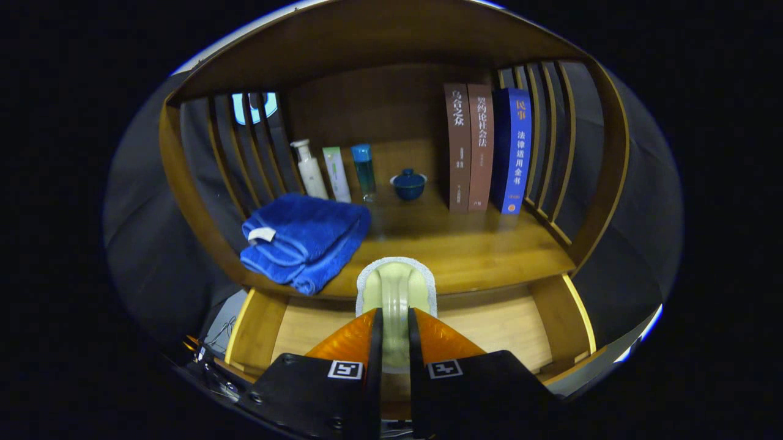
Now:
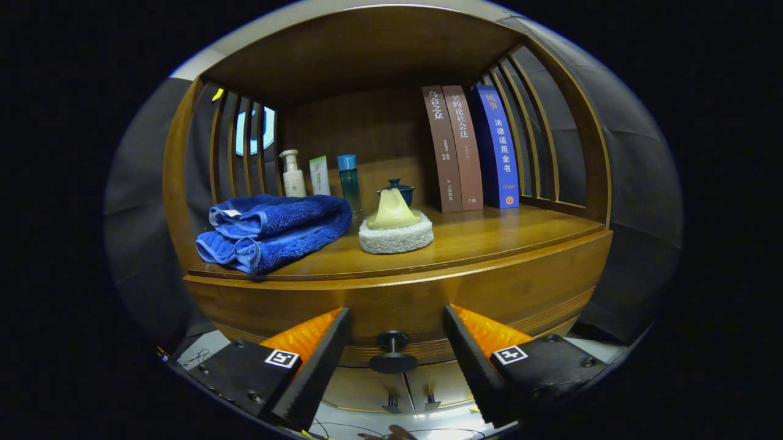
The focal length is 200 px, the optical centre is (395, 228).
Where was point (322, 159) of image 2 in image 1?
[335, 149]
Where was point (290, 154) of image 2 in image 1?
[302, 145]
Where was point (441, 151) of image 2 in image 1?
[456, 159]
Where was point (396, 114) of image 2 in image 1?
[412, 92]
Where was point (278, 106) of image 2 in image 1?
[278, 88]
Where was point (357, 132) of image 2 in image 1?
[369, 112]
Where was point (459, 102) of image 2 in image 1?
[484, 106]
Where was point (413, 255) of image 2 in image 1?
hidden
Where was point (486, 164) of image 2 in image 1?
[498, 169]
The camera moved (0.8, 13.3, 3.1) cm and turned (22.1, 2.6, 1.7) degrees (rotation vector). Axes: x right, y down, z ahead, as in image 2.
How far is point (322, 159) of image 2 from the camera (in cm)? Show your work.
Match in image 1: (335, 149)
Lens distortion: too large to triangulate
Depth by eye ≈ 37.0 cm
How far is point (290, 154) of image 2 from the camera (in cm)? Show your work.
Match in image 1: (302, 145)
Lens distortion: too large to triangulate
Depth by eye ≈ 35.5 cm
